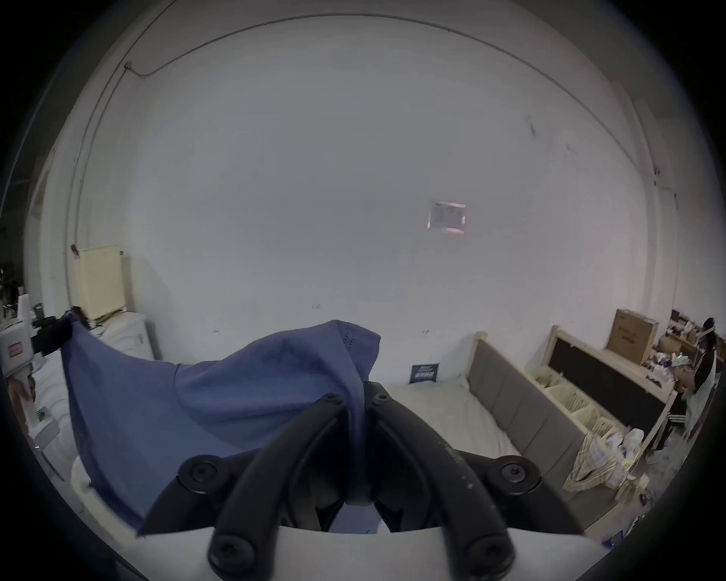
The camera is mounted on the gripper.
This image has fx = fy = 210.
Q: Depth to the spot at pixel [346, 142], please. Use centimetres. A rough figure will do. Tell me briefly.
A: Seen from the camera, the spot at pixel [346, 142] lies at a depth of 92 cm.
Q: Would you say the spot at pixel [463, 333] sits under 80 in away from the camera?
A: Yes.
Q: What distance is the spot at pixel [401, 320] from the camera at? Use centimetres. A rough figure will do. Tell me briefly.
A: The spot at pixel [401, 320] lies at roughly 114 cm from the camera.
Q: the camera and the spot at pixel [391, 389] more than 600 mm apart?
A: Yes.
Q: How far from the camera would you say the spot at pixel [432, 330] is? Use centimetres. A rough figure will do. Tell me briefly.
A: The spot at pixel [432, 330] has a depth from the camera of 117 cm.
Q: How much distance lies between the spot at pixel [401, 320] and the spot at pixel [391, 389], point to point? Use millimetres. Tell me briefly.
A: The spot at pixel [401, 320] and the spot at pixel [391, 389] are 412 mm apart.
